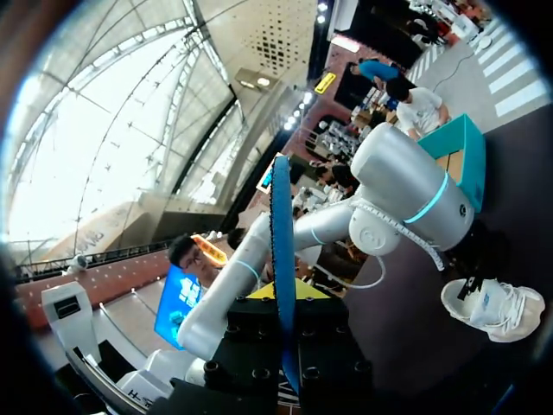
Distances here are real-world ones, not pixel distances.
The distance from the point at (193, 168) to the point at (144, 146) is 2.1 m.
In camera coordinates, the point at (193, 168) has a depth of 5.2 m.
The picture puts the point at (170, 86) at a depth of 2.8 m.
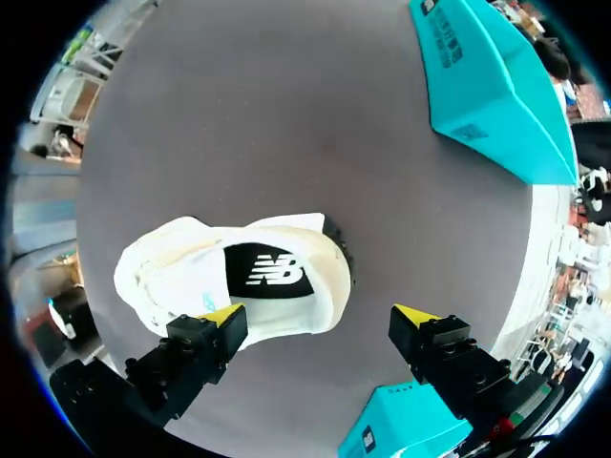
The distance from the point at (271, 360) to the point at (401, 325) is 0.2 m.
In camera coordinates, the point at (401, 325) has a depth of 0.1 m.
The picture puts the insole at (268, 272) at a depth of 0.2 m.
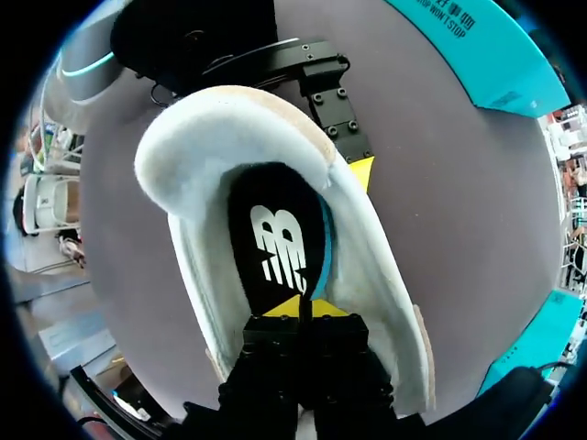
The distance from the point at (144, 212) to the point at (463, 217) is 0.3 m.
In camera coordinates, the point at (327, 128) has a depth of 0.1 m.
